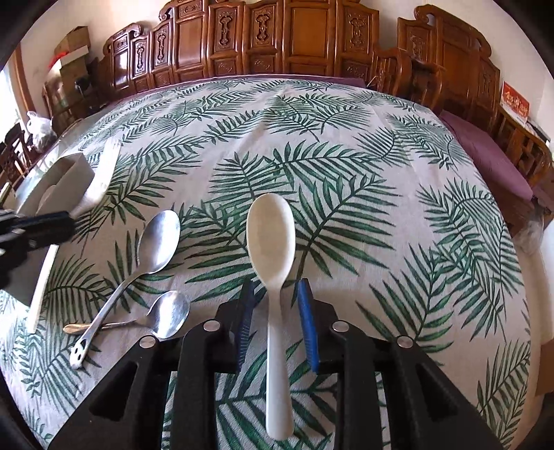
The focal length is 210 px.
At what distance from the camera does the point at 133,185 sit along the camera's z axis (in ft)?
0.649

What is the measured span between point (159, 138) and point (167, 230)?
8.20 inches

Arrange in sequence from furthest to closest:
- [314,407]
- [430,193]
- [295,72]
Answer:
1. [295,72]
2. [430,193]
3. [314,407]

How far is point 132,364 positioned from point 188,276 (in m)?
0.085

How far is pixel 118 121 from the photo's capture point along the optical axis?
36.6 cm

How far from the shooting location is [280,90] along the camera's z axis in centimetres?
35.1

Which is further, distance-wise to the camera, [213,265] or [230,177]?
[230,177]

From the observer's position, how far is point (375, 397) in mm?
42

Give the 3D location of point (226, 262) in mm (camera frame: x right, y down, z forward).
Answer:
(-33, 19, 140)

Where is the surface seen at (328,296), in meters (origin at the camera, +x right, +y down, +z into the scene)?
(0.032, 0.038, 0.124)

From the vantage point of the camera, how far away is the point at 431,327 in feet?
0.342

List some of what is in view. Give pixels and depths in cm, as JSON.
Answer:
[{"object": "white plastic spoon", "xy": [271, 235], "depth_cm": 13.7}]

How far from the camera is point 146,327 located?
11.2cm

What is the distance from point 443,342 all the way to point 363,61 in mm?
1143

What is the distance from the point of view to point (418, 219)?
15.6 cm

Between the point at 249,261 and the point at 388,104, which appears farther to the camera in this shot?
the point at 388,104

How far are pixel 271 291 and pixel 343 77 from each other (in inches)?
43.71

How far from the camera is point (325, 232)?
0.499 feet
